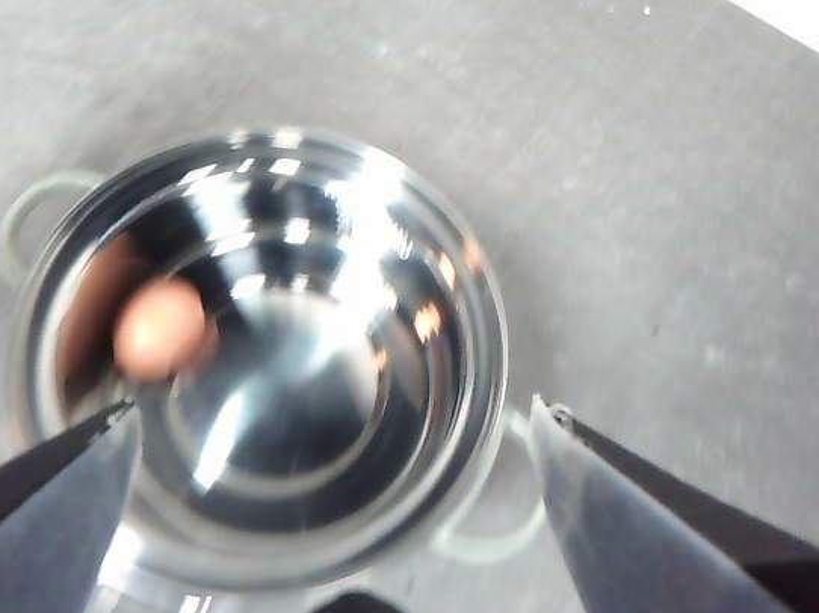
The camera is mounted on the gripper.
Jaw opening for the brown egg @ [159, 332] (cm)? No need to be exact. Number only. 5
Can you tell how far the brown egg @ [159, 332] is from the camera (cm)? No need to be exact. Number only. 37
